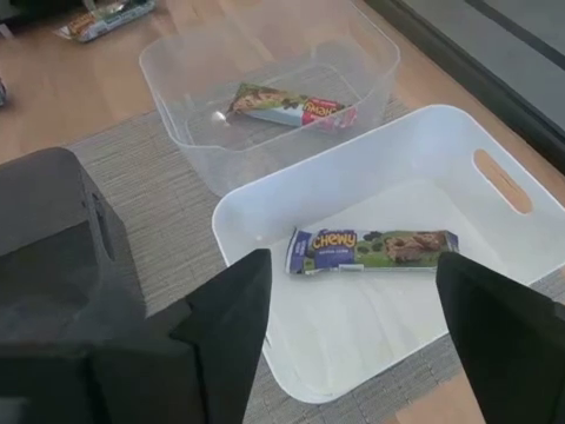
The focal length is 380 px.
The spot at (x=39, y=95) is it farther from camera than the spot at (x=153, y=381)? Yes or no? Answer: Yes
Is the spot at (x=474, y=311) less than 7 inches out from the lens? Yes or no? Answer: Yes
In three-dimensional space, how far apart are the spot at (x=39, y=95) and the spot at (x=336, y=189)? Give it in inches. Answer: About 14.8 inches apart.
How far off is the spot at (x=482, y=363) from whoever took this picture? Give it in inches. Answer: 3.1 inches, roughly.
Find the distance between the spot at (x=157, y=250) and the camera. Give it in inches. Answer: About 13.1 inches.
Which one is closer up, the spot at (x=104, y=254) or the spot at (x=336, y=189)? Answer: Looks like the spot at (x=104, y=254).
